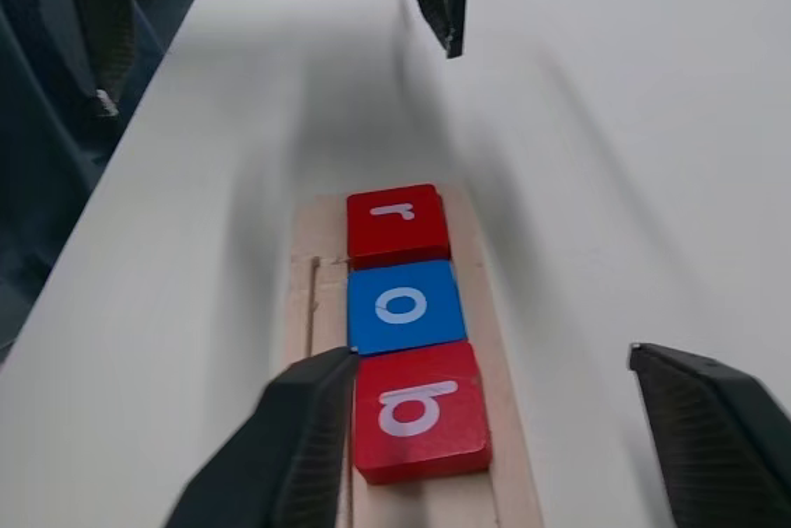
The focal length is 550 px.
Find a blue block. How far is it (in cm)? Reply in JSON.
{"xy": [402, 306], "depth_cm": 15.4}
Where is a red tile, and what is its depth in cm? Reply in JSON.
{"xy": [422, 425], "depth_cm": 13.0}
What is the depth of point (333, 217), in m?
0.19
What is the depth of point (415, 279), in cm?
16.0
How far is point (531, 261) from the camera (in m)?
0.19
